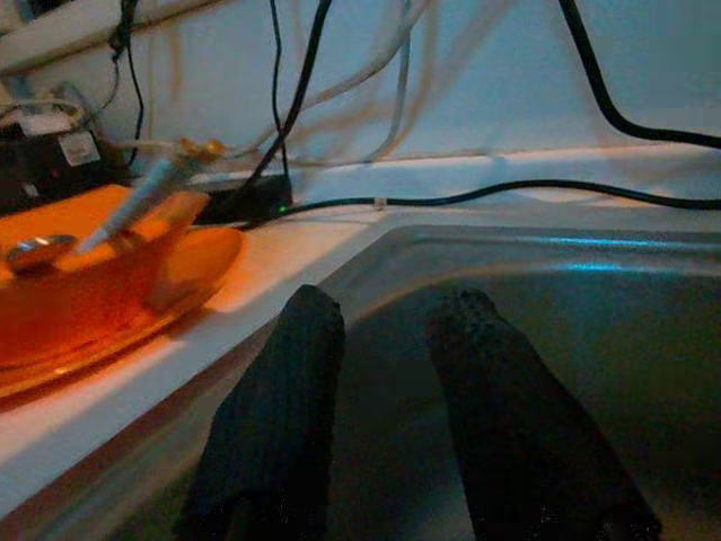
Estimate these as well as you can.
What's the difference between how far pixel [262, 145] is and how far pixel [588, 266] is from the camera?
21.6 centimetres
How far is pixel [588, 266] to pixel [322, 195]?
26.0 centimetres
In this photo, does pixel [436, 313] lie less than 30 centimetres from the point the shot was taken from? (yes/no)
Yes
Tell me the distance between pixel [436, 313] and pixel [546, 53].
27.5 centimetres
